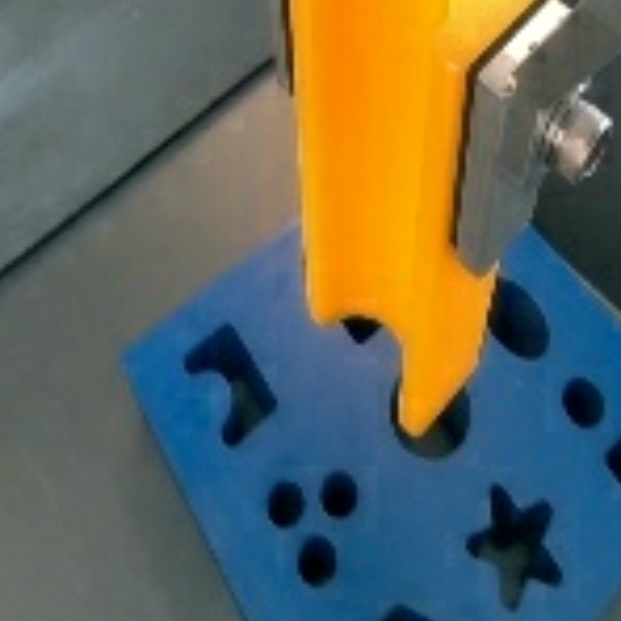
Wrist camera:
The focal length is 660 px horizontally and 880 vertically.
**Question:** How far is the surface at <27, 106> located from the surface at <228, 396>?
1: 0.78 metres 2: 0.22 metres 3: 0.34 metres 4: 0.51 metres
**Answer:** 2: 0.22 metres

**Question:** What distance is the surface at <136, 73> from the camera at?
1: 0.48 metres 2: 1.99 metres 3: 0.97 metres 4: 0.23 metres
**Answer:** 1: 0.48 metres

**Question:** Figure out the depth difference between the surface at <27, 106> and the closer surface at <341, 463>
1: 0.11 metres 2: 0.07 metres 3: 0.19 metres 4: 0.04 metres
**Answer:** 1: 0.11 metres

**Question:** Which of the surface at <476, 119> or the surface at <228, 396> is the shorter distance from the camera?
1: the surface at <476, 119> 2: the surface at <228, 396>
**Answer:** 1: the surface at <476, 119>

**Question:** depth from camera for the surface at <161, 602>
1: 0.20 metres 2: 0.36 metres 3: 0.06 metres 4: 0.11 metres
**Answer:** 2: 0.36 metres

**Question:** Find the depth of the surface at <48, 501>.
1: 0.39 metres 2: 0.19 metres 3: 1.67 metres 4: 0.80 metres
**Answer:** 1: 0.39 metres

